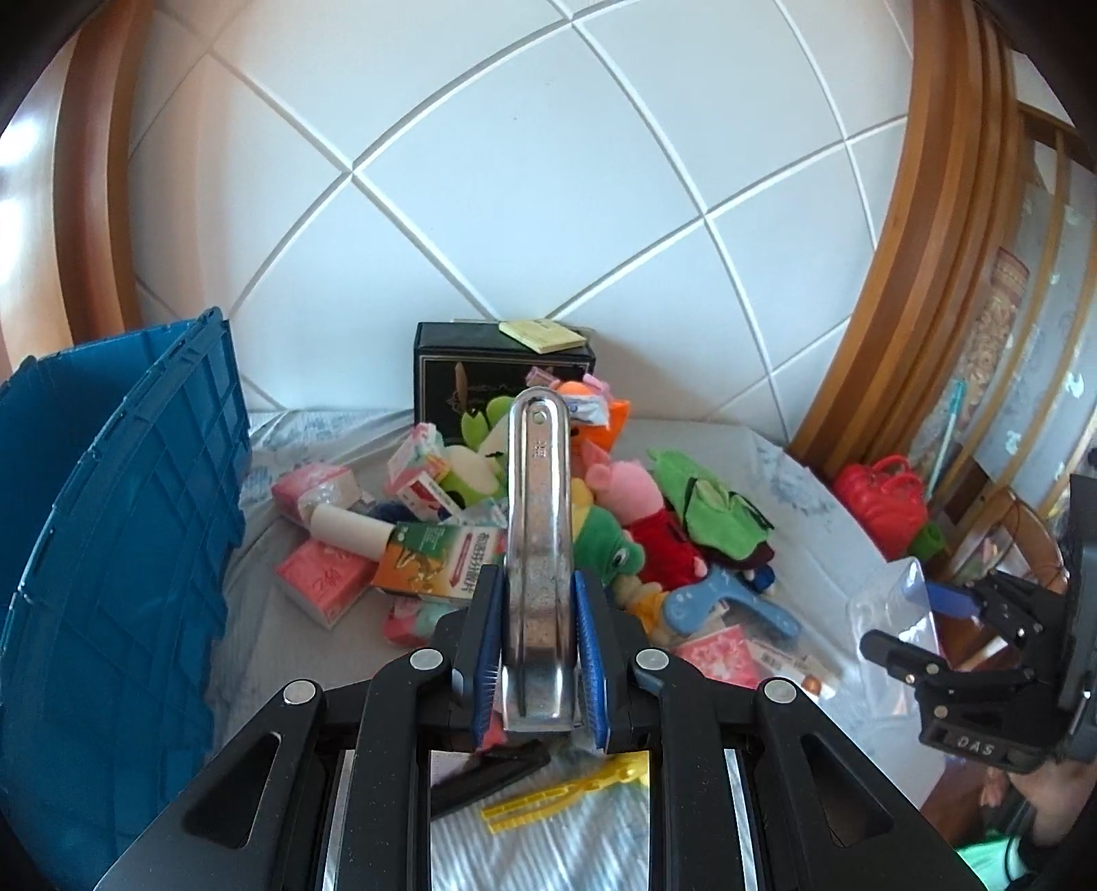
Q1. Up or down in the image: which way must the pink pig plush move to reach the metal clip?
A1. Down.

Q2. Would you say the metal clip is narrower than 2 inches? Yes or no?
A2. Yes.

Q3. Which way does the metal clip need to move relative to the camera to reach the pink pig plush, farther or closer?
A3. Farther.

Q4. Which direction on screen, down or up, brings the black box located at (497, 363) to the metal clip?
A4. Down.

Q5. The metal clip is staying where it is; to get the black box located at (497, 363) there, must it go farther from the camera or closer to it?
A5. Closer.

